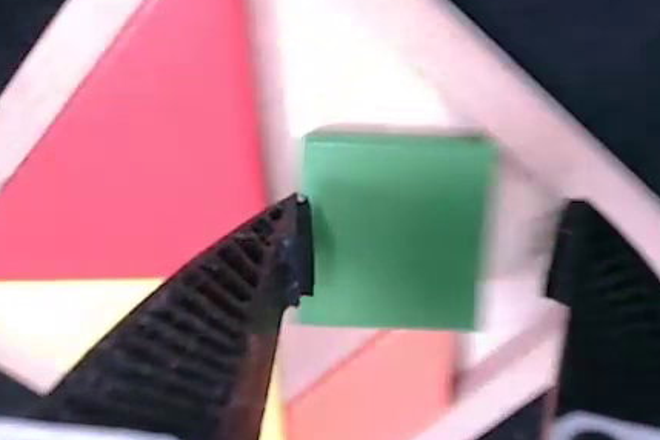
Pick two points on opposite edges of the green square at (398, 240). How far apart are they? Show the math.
Actual size ≈ 4.0 cm
Endpoints: (396, 328), (402, 132)
Size in pixels = √((402 - 396)² + (328 - 132)²) = 196 px
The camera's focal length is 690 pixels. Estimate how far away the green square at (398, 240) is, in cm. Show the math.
Distance = focal length · actual size / size in pixels = 690 · 4.0 / 196 = 14.1 cm
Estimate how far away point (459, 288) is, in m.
0.134
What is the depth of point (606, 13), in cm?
12.4
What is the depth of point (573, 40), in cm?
12.6
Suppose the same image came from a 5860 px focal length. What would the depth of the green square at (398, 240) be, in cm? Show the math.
Distance = focal length · actual size / size in pixels = 5860 · 4.0 / 196 = 119.6 cm
